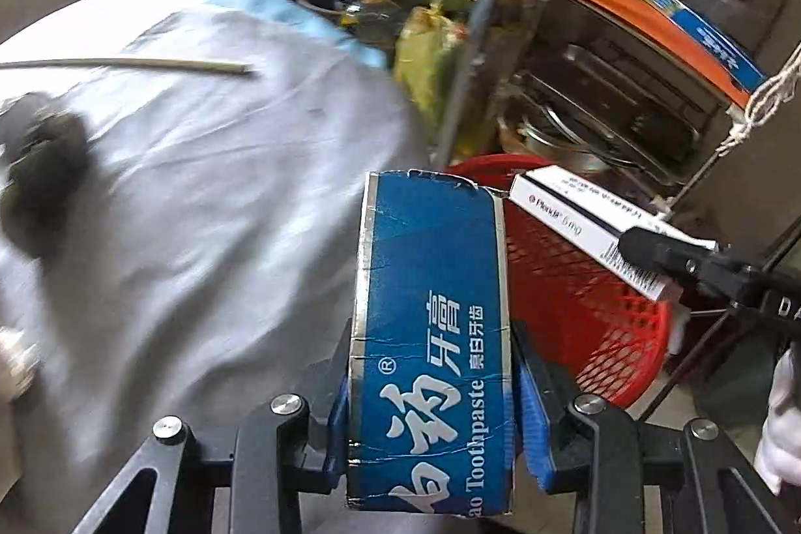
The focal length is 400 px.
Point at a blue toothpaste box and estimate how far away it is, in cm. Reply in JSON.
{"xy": [431, 371], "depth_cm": 8.5}
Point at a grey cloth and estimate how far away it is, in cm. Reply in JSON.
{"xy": [199, 280], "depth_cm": 19.0}
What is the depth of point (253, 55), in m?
0.295
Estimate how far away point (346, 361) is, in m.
0.088
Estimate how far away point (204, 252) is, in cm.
20.0
